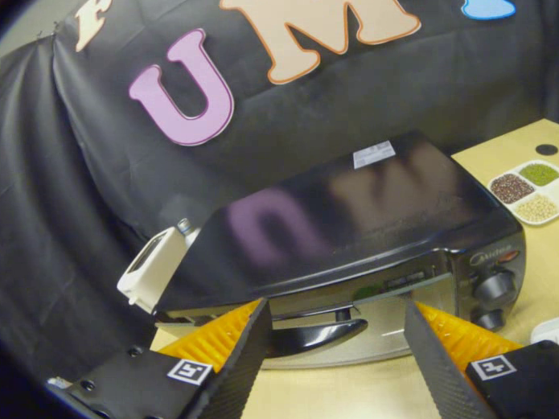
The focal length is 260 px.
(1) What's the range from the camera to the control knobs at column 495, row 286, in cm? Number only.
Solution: 12.6
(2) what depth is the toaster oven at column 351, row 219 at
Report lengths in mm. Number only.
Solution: 198
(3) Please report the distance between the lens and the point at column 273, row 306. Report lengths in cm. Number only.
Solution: 17.8
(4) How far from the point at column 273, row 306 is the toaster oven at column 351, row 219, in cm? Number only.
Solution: 9.6
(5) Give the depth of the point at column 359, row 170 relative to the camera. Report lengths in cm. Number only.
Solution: 26.9
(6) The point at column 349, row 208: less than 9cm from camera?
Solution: nope
